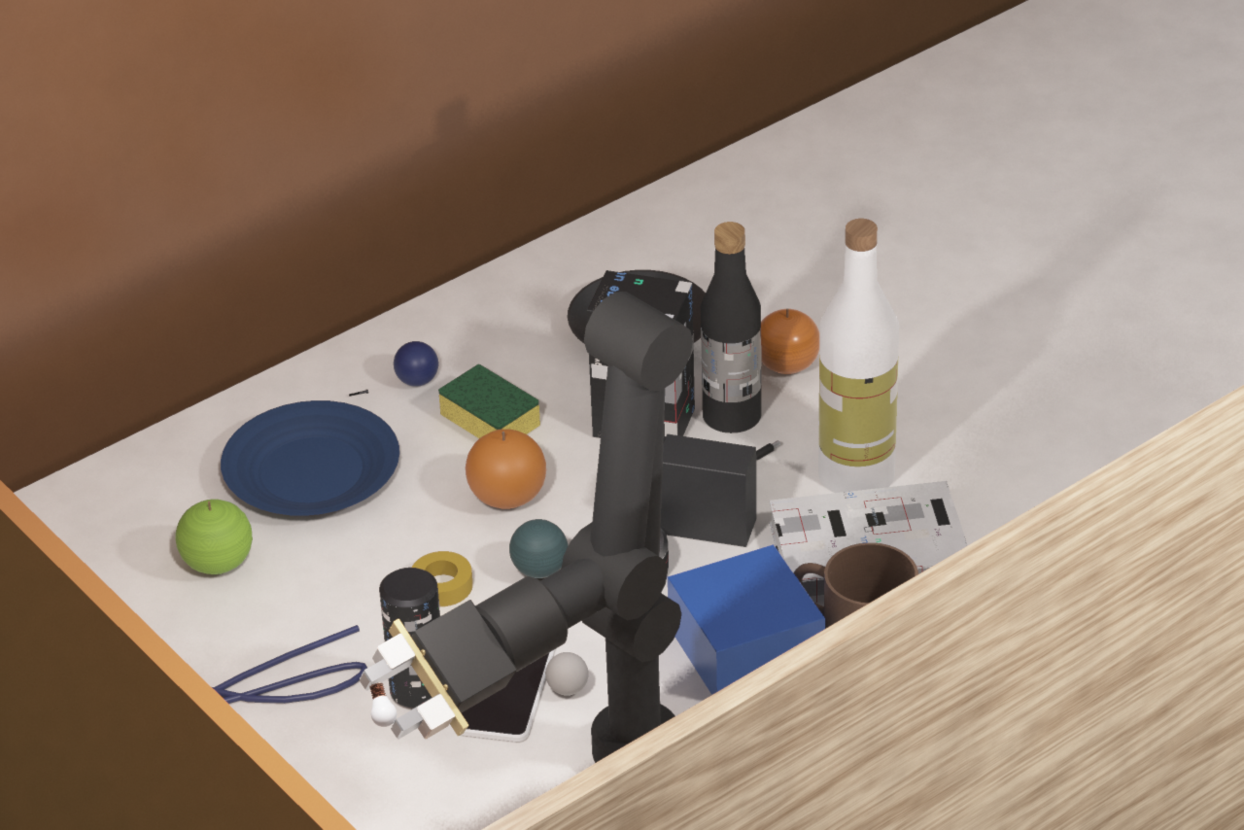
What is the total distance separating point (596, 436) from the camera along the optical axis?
10.959 feet

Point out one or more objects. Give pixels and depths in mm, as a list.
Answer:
- bottle (858, 373): 3159 mm
- bulb (382, 707): 2664 mm

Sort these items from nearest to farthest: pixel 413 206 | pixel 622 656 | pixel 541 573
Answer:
pixel 622 656 < pixel 541 573 < pixel 413 206

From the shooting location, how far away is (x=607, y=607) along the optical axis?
108.43 inches

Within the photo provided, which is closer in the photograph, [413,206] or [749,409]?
[749,409]

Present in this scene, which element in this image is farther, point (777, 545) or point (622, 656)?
point (777, 545)

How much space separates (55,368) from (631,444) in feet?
2.990

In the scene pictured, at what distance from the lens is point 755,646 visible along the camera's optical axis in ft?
9.890

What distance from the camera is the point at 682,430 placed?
3.331m

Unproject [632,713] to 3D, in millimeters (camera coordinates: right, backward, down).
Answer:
(9, -2929, 265)

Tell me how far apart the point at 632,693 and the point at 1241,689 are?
539mm

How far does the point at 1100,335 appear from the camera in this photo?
3446 mm

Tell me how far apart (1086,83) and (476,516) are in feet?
3.285

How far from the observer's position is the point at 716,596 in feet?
10.027

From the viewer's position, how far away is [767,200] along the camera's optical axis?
3650mm

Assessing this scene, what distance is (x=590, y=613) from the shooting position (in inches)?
108.11

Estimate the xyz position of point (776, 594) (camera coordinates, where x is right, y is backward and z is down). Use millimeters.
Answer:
(142, -3056, 166)

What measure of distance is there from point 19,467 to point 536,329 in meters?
0.558
